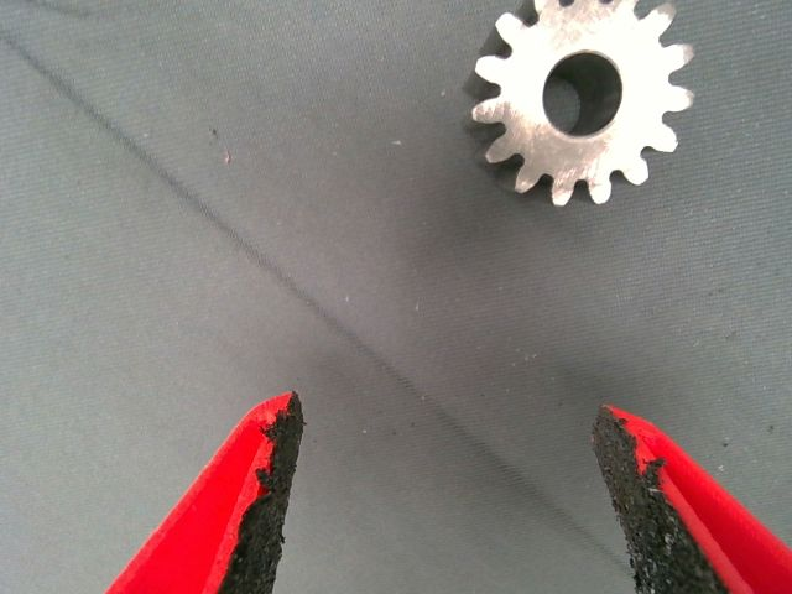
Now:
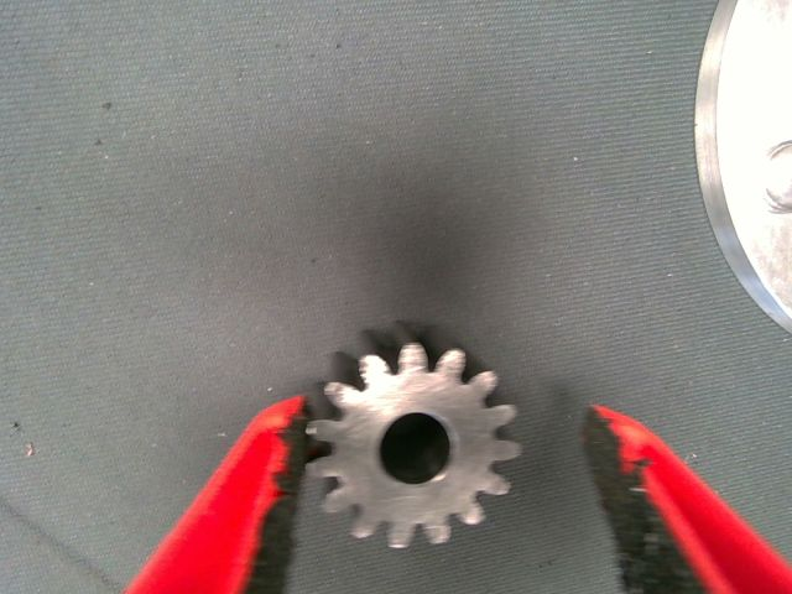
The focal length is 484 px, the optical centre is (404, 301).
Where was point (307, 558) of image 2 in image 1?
[476, 273]
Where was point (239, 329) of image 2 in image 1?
[414, 28]
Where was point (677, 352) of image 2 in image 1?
out of view
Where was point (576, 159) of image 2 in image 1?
out of view
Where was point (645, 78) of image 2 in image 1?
out of view
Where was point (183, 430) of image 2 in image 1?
[361, 137]
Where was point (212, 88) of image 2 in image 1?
out of view
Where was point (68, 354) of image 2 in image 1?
[255, 59]
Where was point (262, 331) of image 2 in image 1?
[437, 29]
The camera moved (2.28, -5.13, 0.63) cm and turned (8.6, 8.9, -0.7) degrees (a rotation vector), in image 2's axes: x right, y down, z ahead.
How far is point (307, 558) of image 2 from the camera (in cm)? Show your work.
Match in image 1: (476, 273)
Lens distortion: small
Corrected for the turn = (476, 273) rotated by (-8.6, -8.9, 0.7) degrees = (400, 346)
Disparity in y = 346 - 558 = -212 px
Pixels from centre = 346 - 301 = 45 px
Depth = (focal length · move down - pixels from centre · move ahead) / disparity = (484 · (-5.13) - 45 · 0.63) / (-212) = (-2482.92 - 28.35) / (-212) = -2511.27 / (-212) = 11.8 cm
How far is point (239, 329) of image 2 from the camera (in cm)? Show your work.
Match in image 1: (414, 28)
Lens distortion: small
Corrected for the turn = (414, 28) rotated by (-8.6, -8.9, 0.7) degrees = (343, 115)
Disparity in y = 115 - 329 = -214 px
Pixels from centre = 115 - 301 = -186 px
Depth = (focal length · move down - pixels from centre · move ahead) / disparity = (484 · (-5.13) - (-186) · 0.63) / (-214) = (-2482.92 - (-117.18)) / (-214) = -2365.74 / (-214) = 11.1 cm
